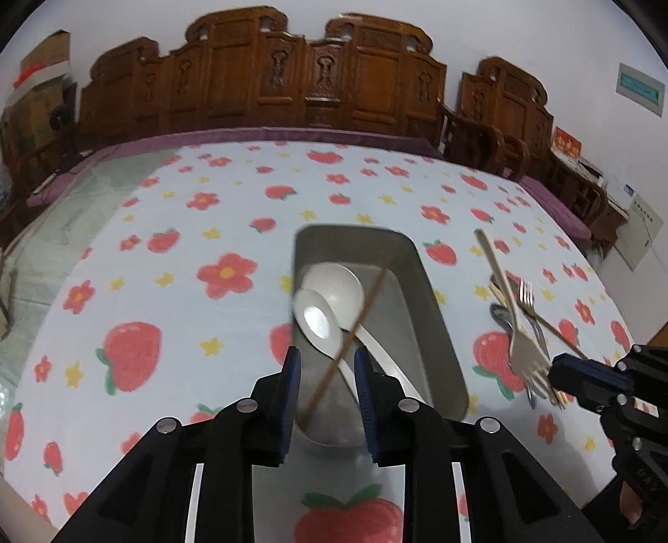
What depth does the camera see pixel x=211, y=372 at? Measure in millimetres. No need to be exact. Close to 202 mm.
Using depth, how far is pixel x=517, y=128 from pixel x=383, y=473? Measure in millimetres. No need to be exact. Around 1729 mm.
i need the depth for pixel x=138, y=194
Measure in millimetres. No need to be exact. About 406 mm.
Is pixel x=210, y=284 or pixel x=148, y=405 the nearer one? Should be pixel x=148, y=405.
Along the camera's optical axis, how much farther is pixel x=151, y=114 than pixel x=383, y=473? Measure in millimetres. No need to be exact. I'd say 850 mm.
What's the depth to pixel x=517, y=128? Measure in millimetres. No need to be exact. The depth is 1135 mm.
